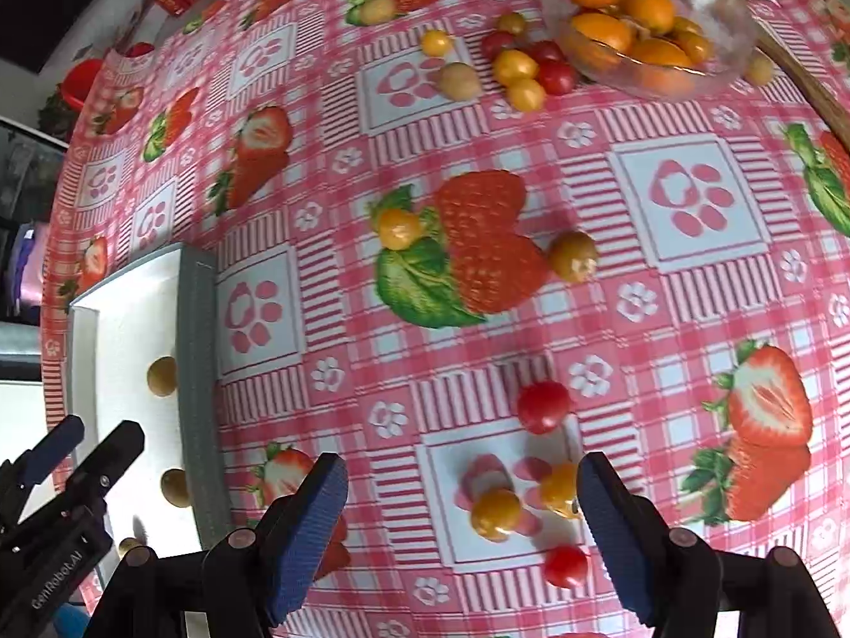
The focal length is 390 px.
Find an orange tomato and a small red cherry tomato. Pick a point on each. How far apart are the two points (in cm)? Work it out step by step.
Orange tomato: pixel (510, 65), depth ≈ 16.7 cm
Small red cherry tomato: pixel (542, 405), depth ≈ 15.7 cm
Offset across the image ≈ 17.7 cm
Depth offset = 16.7 - 15.7 = 1.0 cm
Distance = √(offset across the image² + depth offset²) = √(17.7² + 1.0²) = 17.7 cm
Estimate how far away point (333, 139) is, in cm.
20.8
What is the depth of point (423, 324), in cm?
18.7
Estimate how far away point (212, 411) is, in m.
0.209
